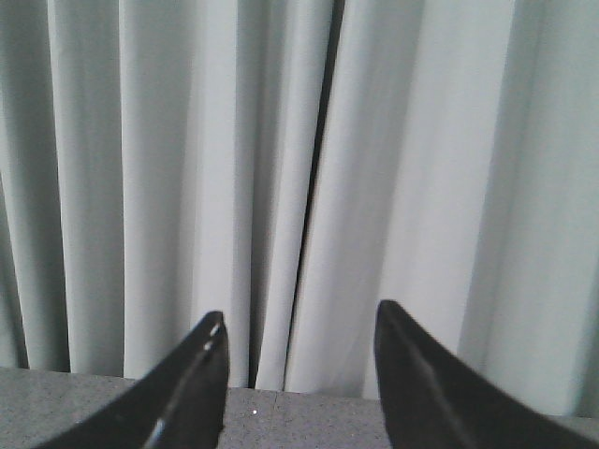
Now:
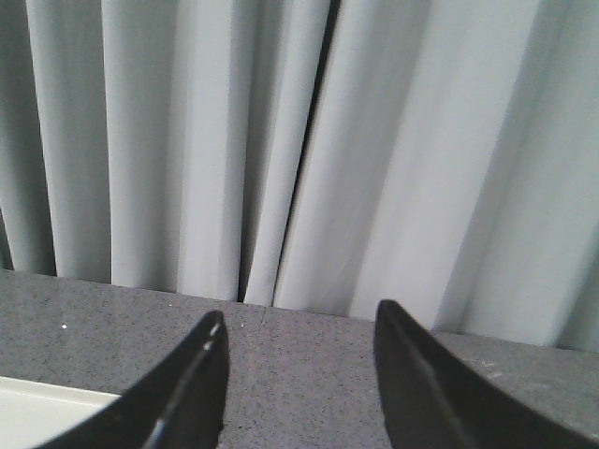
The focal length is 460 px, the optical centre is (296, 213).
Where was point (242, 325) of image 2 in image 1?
[254, 411]
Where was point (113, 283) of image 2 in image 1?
[126, 376]
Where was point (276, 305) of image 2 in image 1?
[287, 390]
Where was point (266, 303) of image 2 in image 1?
[277, 389]
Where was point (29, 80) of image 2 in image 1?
[53, 187]
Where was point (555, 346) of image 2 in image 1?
[575, 415]
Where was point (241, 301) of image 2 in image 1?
[252, 388]
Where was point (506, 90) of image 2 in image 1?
[483, 166]
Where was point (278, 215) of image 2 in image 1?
[284, 296]
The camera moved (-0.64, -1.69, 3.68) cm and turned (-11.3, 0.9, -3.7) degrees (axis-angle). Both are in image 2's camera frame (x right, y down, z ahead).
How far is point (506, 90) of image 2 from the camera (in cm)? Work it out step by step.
Same point in image 1: (483, 166)
Lens distortion: small
Corrected for the turn = (483, 166) rotated by (11.3, -0.9, 3.7) degrees = (487, 84)
Disparity in x = 487 - 506 = -19 px
Pixels from centre = 487 - 296 = 191 px
Depth = (focal length × move right - pixels from centre × move ahead) / disparity = (460 × (-0.64) - 191 × 3.68) / (-19) = (-294.4 - 702.88) / (-19) = -997.28 / (-19) = 52.5 cm
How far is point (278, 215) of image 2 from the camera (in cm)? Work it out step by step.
Same point in image 1: (284, 296)
Lens distortion: small
Corrected for the turn = (284, 296) rotated by (11.3, -0.9, 3.7) degrees = (275, 203)
Disparity in y = 203 - 215 = -12 px
Pixels from centre = 203 - 213 = -10 px
Depth = (focal length × move down - pixels from centre × move ahead) / disparity = (460 × (-1.69) - (-10) × 3.68) / (-12) = (-777.4 - (-36.8)) / (-12) = -740.6 / (-12) = 61.7 cm
